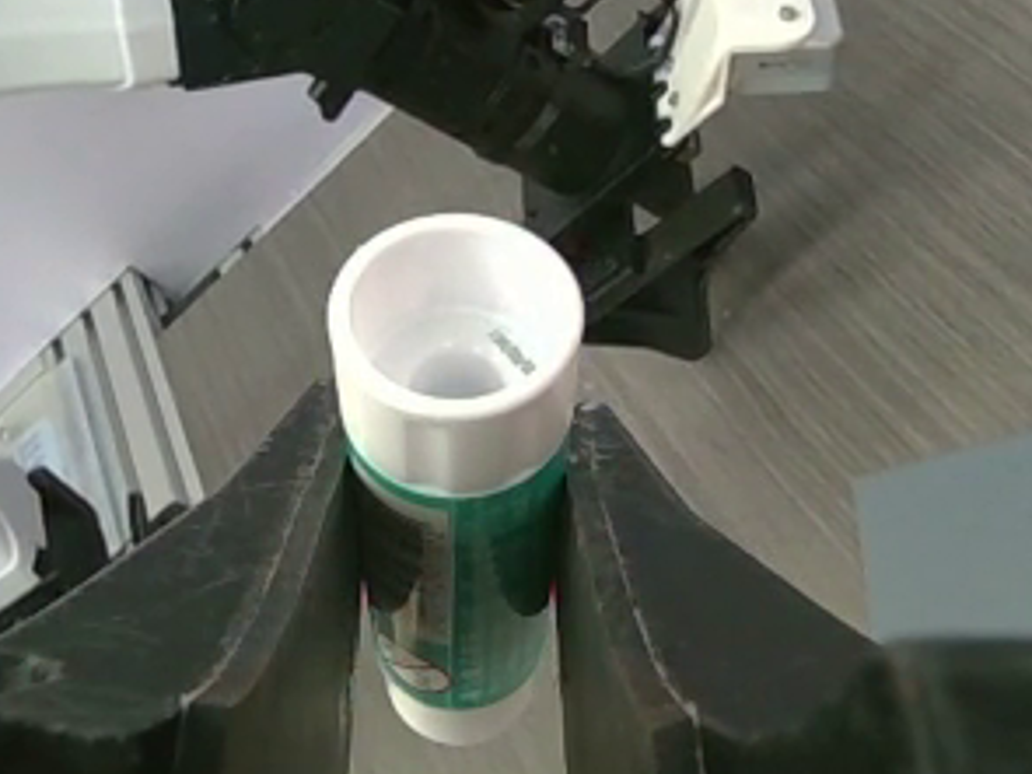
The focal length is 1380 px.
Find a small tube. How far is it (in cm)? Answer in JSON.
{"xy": [453, 313], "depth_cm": 11.4}
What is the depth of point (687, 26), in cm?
51.2
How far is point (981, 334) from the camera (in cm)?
53.5
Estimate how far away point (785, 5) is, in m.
0.48
